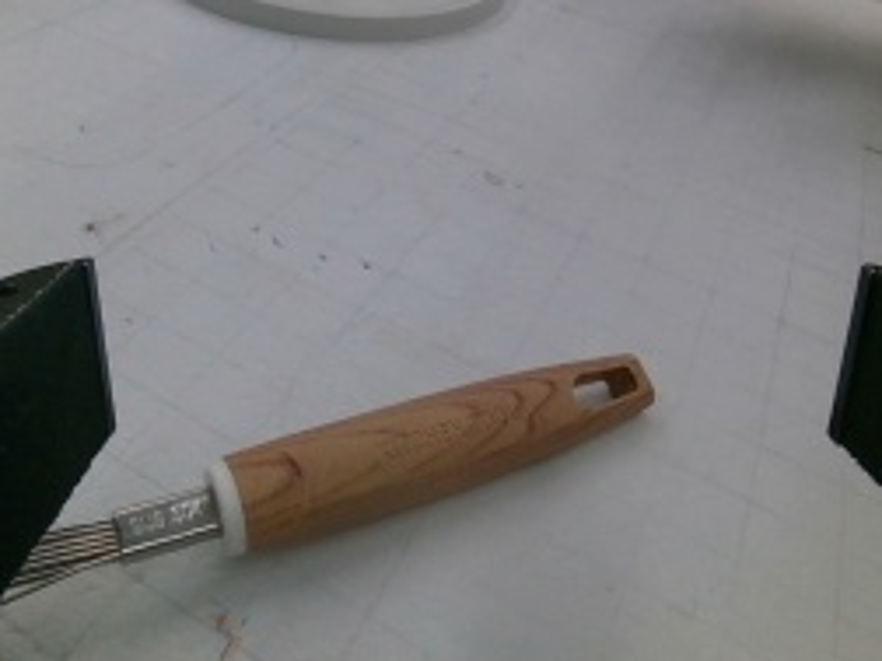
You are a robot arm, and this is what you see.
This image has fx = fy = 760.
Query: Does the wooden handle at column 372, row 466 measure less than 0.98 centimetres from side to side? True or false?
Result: False
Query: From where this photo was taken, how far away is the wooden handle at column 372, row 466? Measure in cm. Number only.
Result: 16.5
